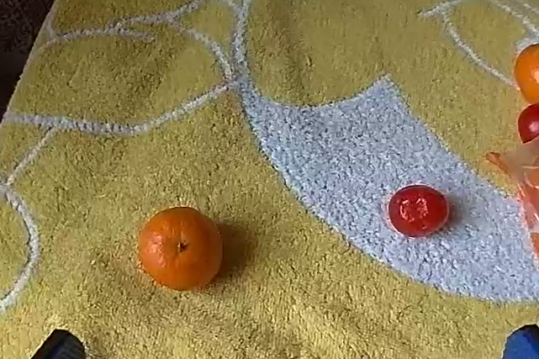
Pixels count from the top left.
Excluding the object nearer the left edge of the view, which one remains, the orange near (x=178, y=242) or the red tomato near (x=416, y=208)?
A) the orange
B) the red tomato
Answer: B
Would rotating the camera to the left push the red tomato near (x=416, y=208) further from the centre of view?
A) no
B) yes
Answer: B
